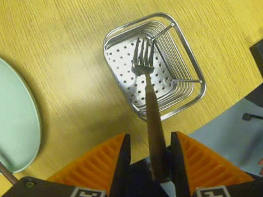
How far is the surface at x=240, y=192 from me, looking through this camera? 73 mm
From the pale green plate at x=7, y=98, how far is the surface at x=45, y=24? 131 mm
Give an estimate of the distance between the surface at x=240, y=192 and the surface at x=202, y=61. 252 mm
does the camera sit more than 500 mm from the pale green plate at x=7, y=98
Write 1 for yes and 0 for no. 0
how far away is the surface at x=48, y=19 from the camera in this shot 254 mm
distance from camera to the surface at x=27, y=157? 253 mm
What distance separates the surface at x=227, y=141 from the camera? 1258 mm
